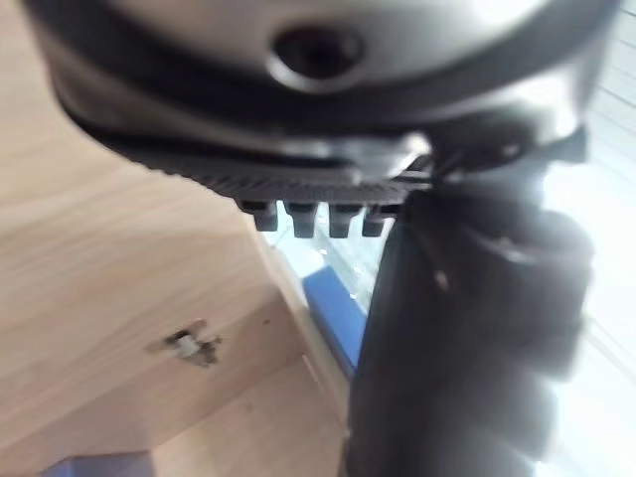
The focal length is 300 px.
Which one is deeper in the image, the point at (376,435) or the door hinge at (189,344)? The door hinge at (189,344), I'd say.
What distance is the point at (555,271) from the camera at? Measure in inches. The depth is 1.7 inches.
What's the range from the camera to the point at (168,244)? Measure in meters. The point at (168,244) sits about 0.230 meters away.
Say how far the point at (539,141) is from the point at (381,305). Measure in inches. I'd say 1.6 inches.
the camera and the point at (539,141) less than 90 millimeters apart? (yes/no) yes
